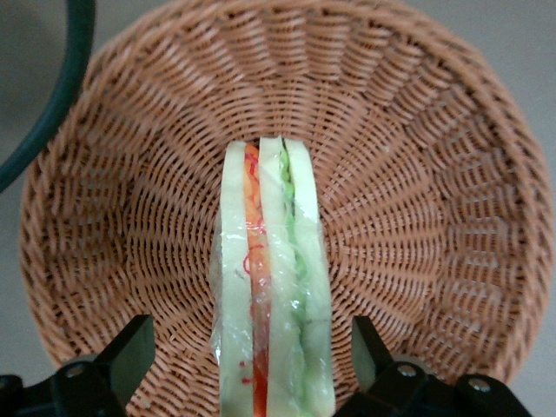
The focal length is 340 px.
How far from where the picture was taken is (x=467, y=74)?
0.553 ft

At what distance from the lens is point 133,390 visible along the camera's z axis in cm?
12.7

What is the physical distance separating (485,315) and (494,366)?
0.090 feet

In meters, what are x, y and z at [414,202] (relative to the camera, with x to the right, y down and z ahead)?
(0.087, -0.007, 0.218)

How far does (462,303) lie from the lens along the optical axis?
21.3cm

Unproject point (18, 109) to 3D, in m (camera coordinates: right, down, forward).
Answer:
(-0.177, -0.070, 0.227)

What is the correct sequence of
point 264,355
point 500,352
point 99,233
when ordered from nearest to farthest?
point 264,355 → point 500,352 → point 99,233

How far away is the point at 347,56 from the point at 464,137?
3.17 inches

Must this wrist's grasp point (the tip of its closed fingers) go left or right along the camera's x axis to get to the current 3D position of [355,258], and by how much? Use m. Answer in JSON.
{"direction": "right", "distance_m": 0.063}

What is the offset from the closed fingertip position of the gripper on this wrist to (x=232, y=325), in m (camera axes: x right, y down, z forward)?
(-0.007, -0.007, -0.026)

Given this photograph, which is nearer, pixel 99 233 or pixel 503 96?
pixel 503 96

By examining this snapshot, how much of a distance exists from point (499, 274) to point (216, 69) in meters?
0.20

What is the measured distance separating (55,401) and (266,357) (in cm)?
6.9

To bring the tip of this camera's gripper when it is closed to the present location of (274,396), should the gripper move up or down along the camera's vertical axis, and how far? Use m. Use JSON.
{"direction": "down", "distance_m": 0.018}

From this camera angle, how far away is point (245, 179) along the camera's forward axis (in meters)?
0.18

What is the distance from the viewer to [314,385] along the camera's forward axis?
13.3cm

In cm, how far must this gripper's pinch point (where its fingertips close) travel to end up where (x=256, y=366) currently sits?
3.3

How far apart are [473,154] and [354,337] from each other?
127mm

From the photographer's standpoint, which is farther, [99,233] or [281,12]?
[99,233]

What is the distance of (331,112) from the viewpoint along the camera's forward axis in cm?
21.2

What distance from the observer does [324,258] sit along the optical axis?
0.533 ft

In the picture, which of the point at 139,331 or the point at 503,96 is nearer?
the point at 139,331

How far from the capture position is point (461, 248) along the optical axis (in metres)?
0.22

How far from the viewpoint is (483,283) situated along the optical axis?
0.668 feet

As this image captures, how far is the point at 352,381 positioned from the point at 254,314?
0.468ft

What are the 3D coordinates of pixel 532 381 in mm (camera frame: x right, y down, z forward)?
(192, 128, 255)

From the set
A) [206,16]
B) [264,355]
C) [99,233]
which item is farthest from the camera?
[99,233]
